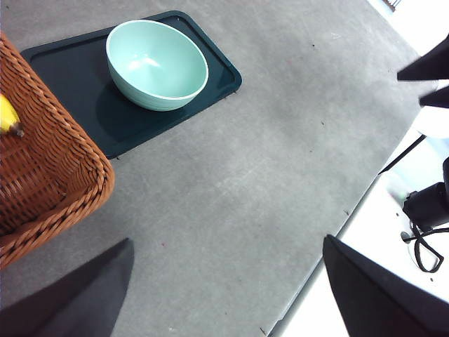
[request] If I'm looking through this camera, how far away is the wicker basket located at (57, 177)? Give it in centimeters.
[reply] That's 31.5 centimeters.
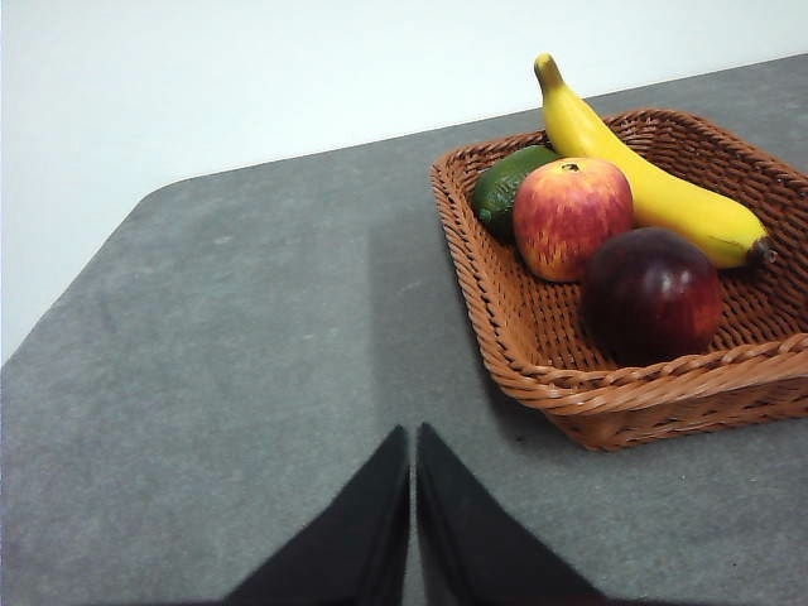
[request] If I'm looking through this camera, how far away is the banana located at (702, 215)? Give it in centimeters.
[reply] That's 31.9 centimeters.
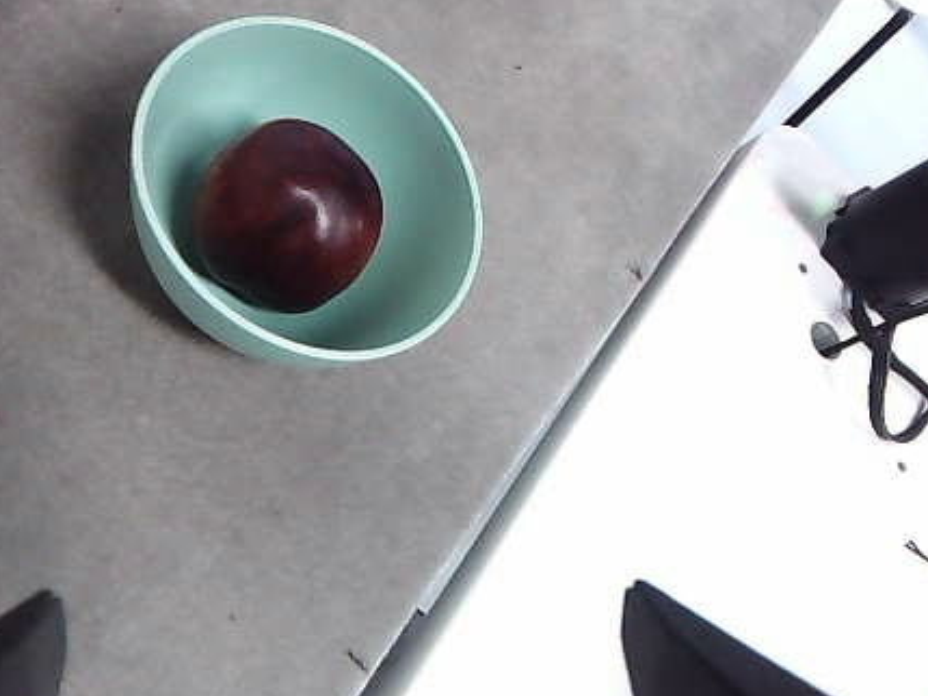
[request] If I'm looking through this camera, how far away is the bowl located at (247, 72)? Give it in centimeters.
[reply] That's 33.9 centimeters.
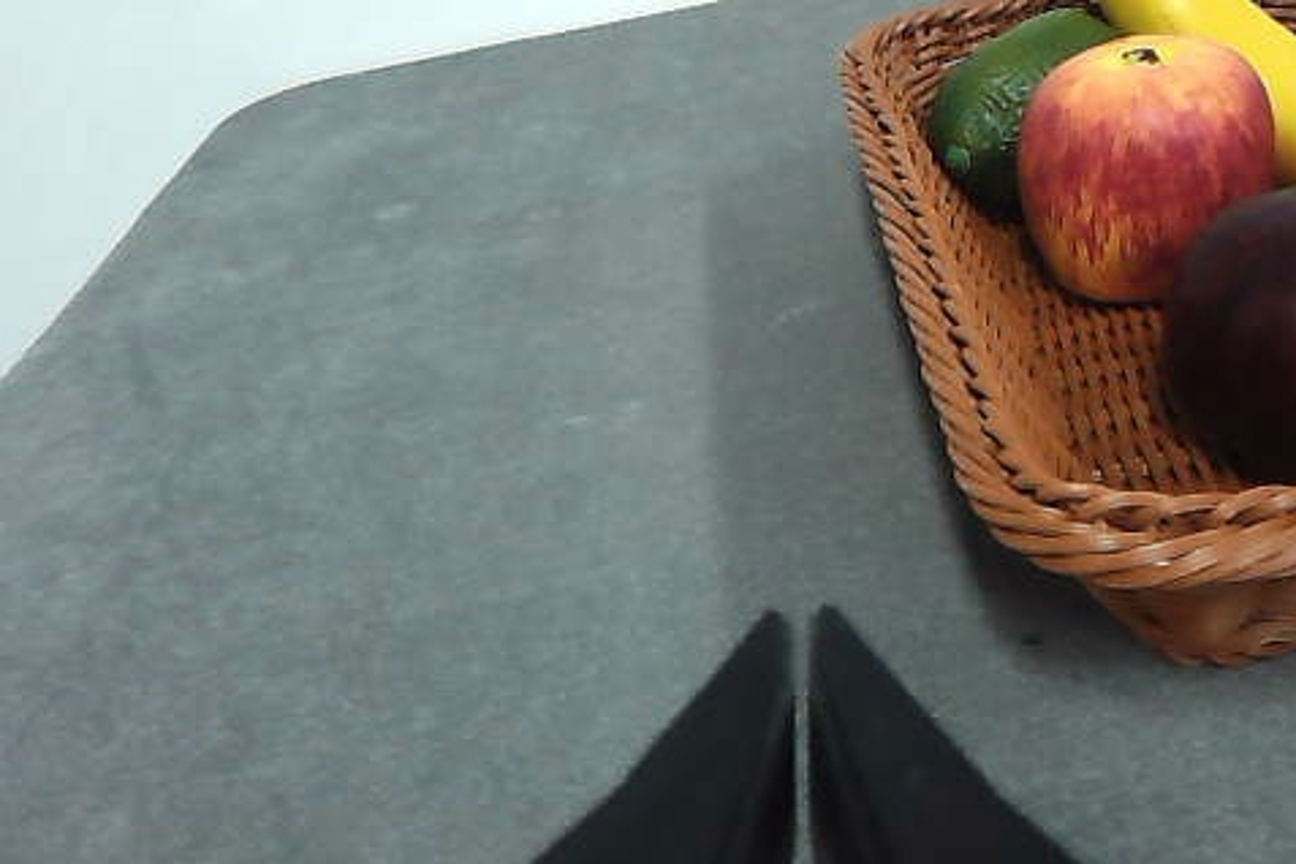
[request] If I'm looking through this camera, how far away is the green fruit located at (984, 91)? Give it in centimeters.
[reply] That's 38.3 centimeters.
